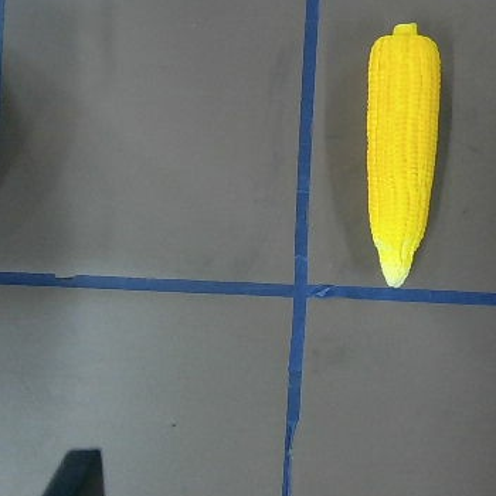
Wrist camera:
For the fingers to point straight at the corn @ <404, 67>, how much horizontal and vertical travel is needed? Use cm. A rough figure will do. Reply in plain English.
Move the gripper 9 cm right and 14 cm up.
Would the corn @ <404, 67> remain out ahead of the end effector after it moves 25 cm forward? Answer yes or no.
Yes.
